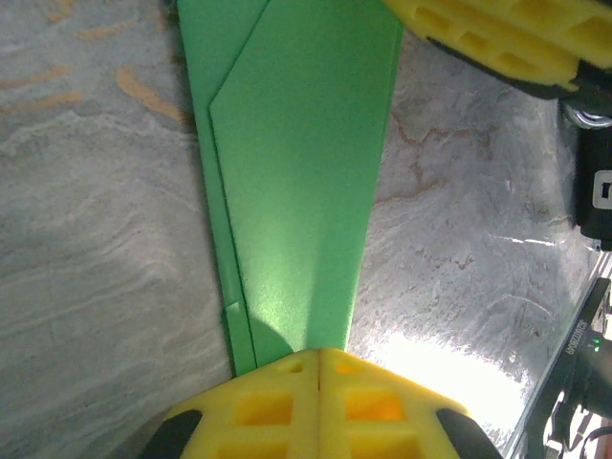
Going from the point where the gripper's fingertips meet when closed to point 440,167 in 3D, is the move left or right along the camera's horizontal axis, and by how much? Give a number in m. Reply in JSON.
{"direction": "right", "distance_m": 0.042}

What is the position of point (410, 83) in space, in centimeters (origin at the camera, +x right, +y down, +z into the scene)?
(2.9, -4.2, 10.8)

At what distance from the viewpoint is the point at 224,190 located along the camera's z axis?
0.070 m

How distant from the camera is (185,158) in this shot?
0.215 ft

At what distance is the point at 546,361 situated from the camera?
269 millimetres

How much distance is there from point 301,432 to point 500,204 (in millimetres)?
146

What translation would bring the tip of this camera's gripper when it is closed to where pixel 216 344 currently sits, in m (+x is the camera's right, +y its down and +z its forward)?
(-0.020, -0.012, -0.018)

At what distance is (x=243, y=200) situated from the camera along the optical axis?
72 mm

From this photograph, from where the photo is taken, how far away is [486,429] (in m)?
0.199

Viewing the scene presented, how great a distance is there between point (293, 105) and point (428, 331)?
0.099 metres

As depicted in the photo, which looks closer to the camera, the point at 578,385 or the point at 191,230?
the point at 191,230

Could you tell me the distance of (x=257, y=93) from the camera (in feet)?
0.233

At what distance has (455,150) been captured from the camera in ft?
0.432

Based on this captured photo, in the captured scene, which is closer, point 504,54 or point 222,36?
point 222,36

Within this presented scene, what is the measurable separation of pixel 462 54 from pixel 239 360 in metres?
0.094

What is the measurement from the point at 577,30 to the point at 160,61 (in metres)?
0.071

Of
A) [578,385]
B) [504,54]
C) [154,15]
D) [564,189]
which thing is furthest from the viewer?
[578,385]

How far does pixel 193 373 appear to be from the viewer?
7.3cm

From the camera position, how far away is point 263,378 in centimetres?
7.5

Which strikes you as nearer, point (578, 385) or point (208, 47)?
point (208, 47)

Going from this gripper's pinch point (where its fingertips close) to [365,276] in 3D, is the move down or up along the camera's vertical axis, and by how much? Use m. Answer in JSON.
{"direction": "up", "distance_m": 0.022}

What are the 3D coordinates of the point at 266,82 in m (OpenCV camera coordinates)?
(-0.009, -0.028, 0.072)

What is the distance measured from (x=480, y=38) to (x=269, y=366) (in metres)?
0.088

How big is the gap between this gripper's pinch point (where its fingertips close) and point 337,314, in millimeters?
15

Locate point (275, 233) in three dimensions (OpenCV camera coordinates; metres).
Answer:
(-0.007, 0.001, 0.079)

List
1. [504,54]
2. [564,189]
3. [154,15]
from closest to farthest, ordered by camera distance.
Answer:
[154,15], [504,54], [564,189]
